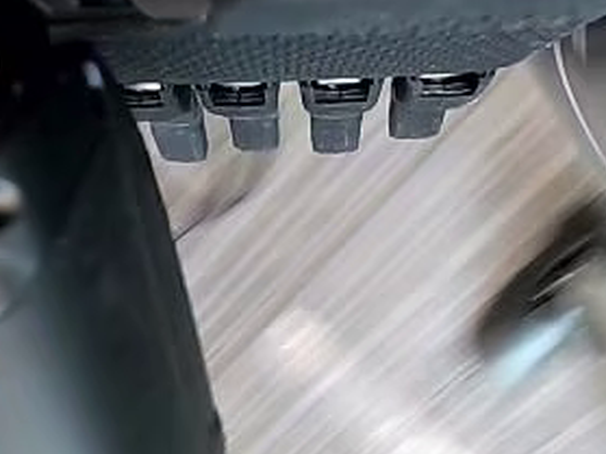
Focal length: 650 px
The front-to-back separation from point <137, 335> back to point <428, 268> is 549mm.
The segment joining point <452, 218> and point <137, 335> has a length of 558mm.
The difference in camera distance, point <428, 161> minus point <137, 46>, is 517mm.
